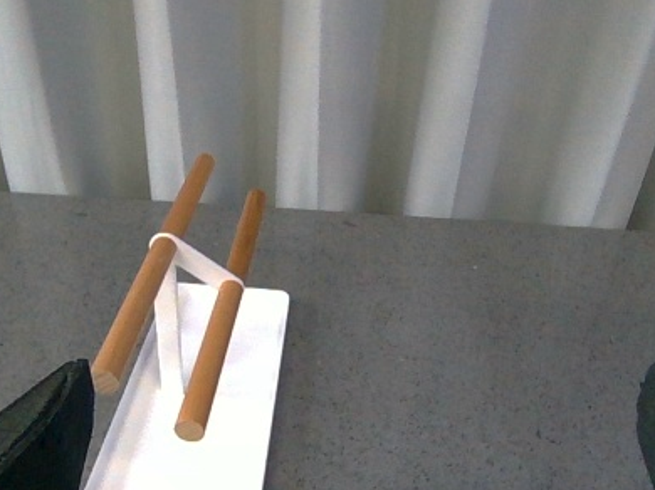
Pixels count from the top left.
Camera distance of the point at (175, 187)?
approx. 28.3 inches

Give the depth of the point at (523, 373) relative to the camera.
approx. 20.8 inches

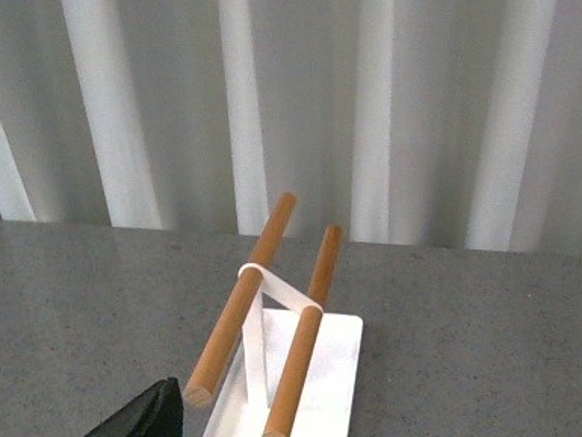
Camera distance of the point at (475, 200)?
approx. 27.0 inches

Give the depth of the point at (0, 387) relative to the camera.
approx. 20.4 inches

